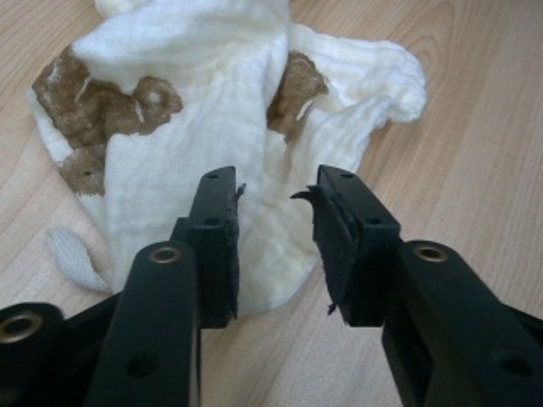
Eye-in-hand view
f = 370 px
How far is the spot at [535, 77] beyond the spot at [360, 355] as seen from the camera?
(1) 8 centimetres
(2) 4 centimetres
(3) 5 centimetres
Answer:
1
In the actual world, the spot at [77, 262] is how far from the spot at [535, 77]?
(1) 25 centimetres
(2) 17 centimetres
Answer:
1
Compute the depth of the spot at [414, 358] in camera coordinates.
(1) 7 centimetres
(2) 4 centimetres
Answer:
1
The spot at [111, 228] is how far from the camera?
(1) 24 centimetres
(2) 11 centimetres
(3) 5 centimetres
(4) 49 centimetres
Answer:
2
I need the actual distance from the spot at [260, 155] to the spot at [360, 355], not the on-screen one.
(1) 4 centimetres
(2) 8 centimetres
Answer:
2
